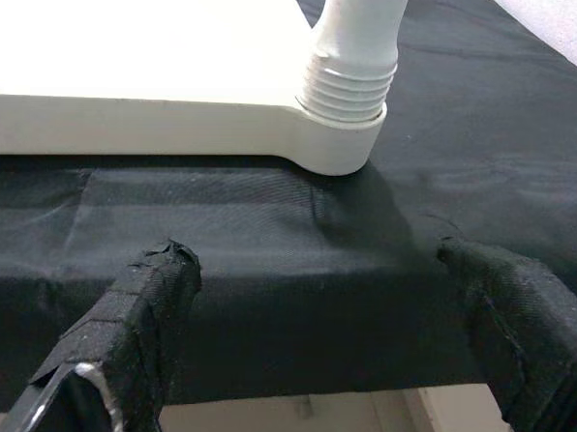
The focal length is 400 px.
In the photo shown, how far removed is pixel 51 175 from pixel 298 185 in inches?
5.26

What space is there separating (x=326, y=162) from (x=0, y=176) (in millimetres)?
174

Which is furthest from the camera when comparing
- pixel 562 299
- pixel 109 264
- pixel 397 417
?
pixel 397 417

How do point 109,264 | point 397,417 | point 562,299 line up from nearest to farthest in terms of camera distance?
point 562,299
point 109,264
point 397,417

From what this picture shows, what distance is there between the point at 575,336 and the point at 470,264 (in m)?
0.031

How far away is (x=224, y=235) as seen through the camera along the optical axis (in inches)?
7.72

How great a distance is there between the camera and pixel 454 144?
0.919 feet

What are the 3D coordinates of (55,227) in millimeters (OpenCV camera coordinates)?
(-112, 6, 189)

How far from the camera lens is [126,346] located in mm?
65

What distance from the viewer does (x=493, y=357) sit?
0.259ft

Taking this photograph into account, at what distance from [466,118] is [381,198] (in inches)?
5.62

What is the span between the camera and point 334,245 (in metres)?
0.199

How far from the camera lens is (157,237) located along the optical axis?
0.190m

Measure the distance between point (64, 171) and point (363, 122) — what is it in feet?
0.542

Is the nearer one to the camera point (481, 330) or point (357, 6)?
point (481, 330)

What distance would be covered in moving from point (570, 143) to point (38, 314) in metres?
0.384

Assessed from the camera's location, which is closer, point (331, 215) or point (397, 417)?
point (331, 215)

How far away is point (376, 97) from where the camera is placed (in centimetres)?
20.6

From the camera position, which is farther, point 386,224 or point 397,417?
point 397,417

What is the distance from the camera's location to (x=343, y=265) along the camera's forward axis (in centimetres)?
19.2

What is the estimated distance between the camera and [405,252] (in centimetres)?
20.0

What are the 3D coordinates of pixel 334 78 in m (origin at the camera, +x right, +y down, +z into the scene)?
(0.022, -0.067, 0.193)

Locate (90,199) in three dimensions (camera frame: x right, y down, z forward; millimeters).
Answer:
(-101, -8, 202)
